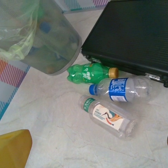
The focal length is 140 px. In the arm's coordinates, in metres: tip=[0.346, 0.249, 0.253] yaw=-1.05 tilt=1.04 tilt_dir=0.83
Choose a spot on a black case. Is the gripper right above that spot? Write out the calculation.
Black case: pixel (151, 35)
Where the gripper would land: (153, 151)
Gap right in the picture ≈ 0.052 m
Gap up in the picture ≈ 0.235 m
Picture right, in the arm's axes = (cos(yaw), sin(yaw)) = (cos(-1.05), sin(-1.05)) = (0.498, -0.867)
Picture up, in the arm's axes = (-sin(yaw), cos(yaw)) = (0.867, 0.498)
Move = gap right × picture right + gap up × picture up = 0.052 × (0.498, -0.867) + 0.235 × (0.867, 0.498) = (0.230, 0.072) m
Goal = tip + move = (0.346, 0.249) + (0.230, 0.072) = (0.576, 0.321) m
Length of the move = √(0.230² + 0.072²) = 0.241 m
Lined up (within 0.02 m)? 0.241 ≥ 0.02, so no
